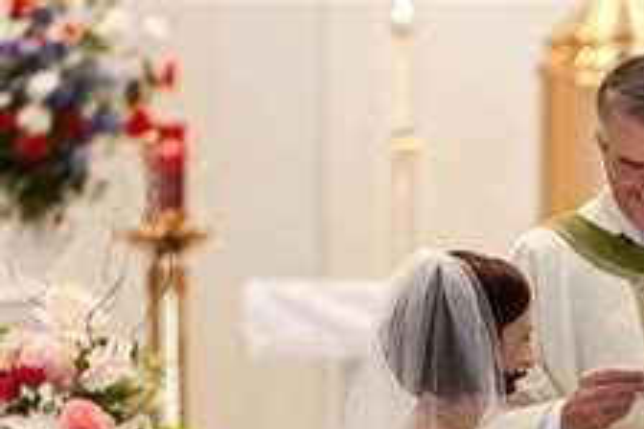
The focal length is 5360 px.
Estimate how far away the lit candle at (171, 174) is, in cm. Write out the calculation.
Endpoints: (168, 123), (168, 211)
Actual size ≈ 29.3 cm
Size in pixels = 211 - 123 = 88 px
Depth = focal length × actual size / size in pixels = 5360 × 29.3 / 88 = 1784.6 cm
